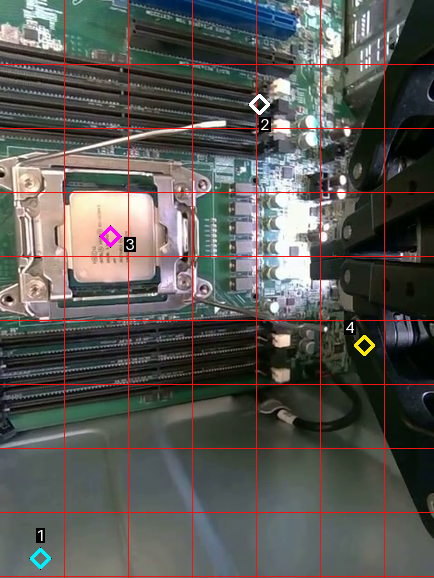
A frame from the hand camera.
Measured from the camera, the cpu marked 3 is 6.7 inches away.
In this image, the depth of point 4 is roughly 3.8 inches.
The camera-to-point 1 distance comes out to 4.0 inches.
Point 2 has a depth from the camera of 7.6 inches.
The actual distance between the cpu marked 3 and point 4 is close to 4.9 inches.
